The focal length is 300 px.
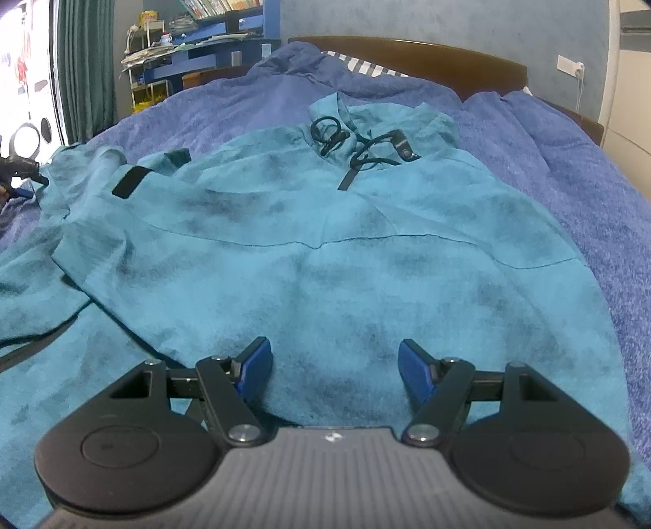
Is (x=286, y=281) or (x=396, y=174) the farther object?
(x=396, y=174)

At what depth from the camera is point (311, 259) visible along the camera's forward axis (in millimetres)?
237

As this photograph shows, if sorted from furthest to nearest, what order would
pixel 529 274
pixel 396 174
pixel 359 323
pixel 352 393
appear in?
pixel 396 174 > pixel 529 274 > pixel 359 323 > pixel 352 393

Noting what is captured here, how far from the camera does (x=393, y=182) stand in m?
0.371

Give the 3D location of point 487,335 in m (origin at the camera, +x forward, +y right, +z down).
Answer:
(0.166, 0.094, 0.036)

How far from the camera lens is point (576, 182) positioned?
0.470 metres

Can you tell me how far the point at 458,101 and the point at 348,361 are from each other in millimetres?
1457

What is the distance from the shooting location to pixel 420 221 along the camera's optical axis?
0.271m

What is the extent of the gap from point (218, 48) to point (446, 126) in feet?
5.046

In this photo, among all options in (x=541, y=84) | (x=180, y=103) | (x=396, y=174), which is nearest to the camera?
(x=396, y=174)

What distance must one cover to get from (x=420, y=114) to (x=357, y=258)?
36.9 cm

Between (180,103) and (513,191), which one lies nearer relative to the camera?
(513,191)

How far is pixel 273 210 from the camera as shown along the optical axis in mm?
315

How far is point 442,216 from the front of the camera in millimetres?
306

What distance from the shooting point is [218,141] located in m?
0.627

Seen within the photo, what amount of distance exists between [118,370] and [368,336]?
0.174m

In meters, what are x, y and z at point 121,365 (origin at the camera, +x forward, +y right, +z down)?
(0.168, -0.147, 0.062)

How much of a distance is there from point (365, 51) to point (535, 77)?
1004 mm

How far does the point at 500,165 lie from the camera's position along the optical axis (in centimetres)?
49.7

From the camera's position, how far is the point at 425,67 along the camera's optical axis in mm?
1347

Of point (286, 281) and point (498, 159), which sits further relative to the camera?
point (498, 159)

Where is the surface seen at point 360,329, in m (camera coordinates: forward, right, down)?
(0.187, 0.017, 0.033)

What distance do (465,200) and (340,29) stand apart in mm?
1832
